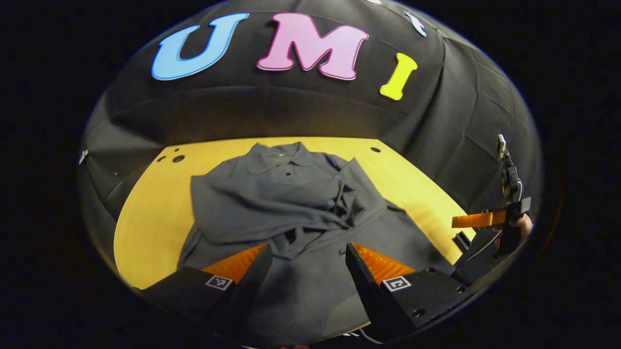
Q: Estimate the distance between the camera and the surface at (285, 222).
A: Its depth is about 236 mm.
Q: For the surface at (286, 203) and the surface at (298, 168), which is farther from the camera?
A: That's the surface at (298, 168).
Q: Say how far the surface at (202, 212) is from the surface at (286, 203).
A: Somewhere around 172 mm.
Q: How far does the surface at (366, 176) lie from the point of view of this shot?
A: I'd estimate 416 mm.
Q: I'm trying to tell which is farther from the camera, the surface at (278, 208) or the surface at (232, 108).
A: The more distant is the surface at (232, 108).
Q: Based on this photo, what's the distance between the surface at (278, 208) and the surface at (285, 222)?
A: ~30 mm
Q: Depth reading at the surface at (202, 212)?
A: Depth: 245 mm.
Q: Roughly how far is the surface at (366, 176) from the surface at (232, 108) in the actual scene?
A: Looks like 508 mm.
